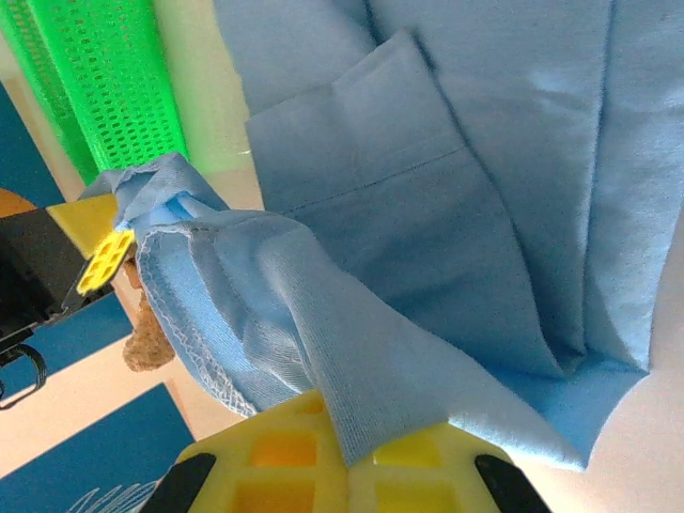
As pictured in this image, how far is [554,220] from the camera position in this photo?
0.530ft

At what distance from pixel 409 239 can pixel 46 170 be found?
59.2 centimetres

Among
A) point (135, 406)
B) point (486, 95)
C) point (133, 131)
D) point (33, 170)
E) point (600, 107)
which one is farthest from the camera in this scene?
point (135, 406)

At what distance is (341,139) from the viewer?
0.712ft

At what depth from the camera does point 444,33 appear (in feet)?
0.55

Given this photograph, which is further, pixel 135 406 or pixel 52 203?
pixel 135 406

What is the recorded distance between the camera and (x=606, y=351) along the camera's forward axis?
0.564 ft

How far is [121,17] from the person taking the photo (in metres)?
0.35

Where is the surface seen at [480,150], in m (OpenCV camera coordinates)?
(0.059, -0.045, 0.176)

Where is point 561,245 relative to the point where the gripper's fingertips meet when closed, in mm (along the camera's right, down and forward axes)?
(85, -38, 69)

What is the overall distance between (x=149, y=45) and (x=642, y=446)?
46.2 centimetres

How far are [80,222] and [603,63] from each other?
0.25 metres

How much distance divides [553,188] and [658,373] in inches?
3.25

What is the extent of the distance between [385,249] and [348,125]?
6.6cm

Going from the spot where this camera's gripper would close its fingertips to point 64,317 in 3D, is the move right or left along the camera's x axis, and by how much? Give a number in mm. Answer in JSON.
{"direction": "left", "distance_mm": 169}

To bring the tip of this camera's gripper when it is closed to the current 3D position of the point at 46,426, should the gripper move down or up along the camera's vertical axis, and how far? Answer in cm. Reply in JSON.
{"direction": "down", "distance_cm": 23.4}

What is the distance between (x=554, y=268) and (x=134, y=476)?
0.87 m

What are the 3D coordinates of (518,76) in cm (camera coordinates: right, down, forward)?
(6.5, -6.6, 15.2)

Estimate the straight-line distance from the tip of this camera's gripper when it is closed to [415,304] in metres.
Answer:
0.11

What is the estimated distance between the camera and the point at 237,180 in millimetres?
400

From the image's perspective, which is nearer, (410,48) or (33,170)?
(410,48)

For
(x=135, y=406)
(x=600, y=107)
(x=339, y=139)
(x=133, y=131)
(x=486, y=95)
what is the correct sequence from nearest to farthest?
(x=600, y=107) < (x=486, y=95) < (x=339, y=139) < (x=133, y=131) < (x=135, y=406)

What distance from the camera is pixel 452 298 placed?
0.626 feet

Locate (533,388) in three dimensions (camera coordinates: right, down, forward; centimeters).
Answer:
(8.2, 5.6, 17.7)

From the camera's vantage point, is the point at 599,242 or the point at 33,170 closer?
the point at 599,242

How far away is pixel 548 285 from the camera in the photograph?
0.17 m

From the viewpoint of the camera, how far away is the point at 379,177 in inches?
8.17
